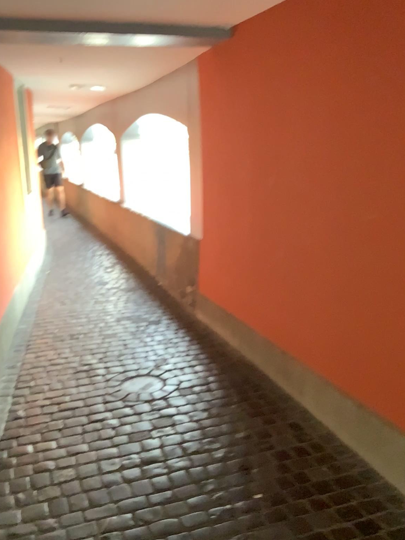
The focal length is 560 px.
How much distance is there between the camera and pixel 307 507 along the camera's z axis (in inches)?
86.4

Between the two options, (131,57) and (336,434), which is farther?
(131,57)

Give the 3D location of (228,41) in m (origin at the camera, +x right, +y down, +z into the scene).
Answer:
(0.16, -1.44, 3.61)

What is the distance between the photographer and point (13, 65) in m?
4.41

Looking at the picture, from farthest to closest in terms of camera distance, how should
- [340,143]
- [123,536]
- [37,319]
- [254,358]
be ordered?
[37,319]
[254,358]
[340,143]
[123,536]

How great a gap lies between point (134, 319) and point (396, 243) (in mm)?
2632

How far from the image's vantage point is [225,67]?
372cm

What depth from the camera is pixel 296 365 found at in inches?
124

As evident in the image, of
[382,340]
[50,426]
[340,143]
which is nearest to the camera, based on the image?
[382,340]

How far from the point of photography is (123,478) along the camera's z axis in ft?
7.84

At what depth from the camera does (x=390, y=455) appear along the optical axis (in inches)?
92.1

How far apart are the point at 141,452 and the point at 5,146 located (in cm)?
282

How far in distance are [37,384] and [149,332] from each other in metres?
1.07

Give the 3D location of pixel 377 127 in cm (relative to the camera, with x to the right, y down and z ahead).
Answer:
(71, -57, 231)

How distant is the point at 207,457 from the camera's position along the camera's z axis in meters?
2.54

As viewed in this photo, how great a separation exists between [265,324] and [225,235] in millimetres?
804

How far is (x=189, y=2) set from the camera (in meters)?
2.87

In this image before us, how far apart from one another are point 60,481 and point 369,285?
1576 mm

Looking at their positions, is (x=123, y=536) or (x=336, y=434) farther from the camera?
(x=336, y=434)

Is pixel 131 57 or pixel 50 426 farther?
pixel 131 57

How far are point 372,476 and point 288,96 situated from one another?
189cm

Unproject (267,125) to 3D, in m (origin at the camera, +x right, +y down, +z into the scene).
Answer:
(0.37, -0.81, 3.19)

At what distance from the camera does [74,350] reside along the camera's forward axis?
3.82 metres
